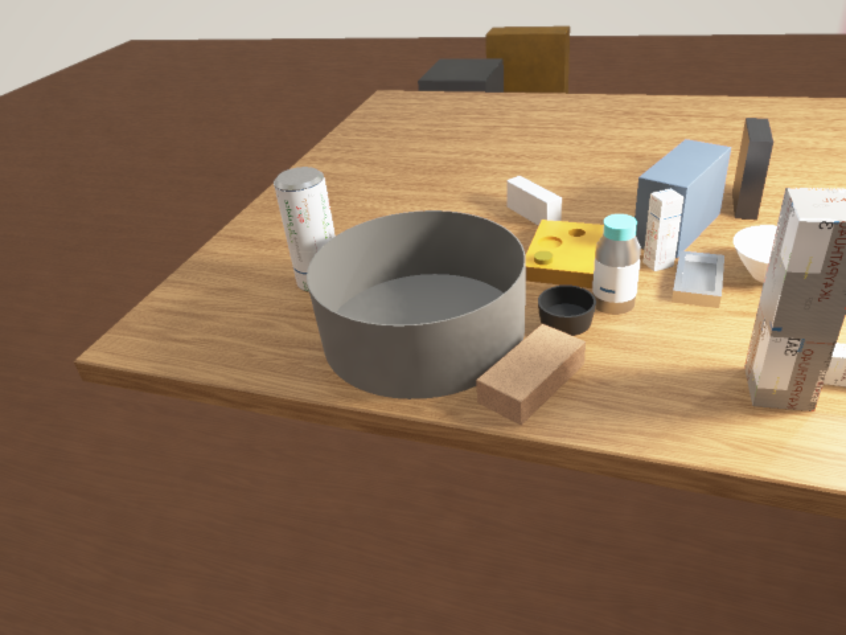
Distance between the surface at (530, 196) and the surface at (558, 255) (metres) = 0.123
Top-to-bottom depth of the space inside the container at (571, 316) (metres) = 0.020
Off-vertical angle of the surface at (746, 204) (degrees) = 0
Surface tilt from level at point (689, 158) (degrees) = 0
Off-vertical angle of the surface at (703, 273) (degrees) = 90
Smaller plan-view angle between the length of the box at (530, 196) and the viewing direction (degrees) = 26
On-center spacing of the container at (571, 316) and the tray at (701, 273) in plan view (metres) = 0.156
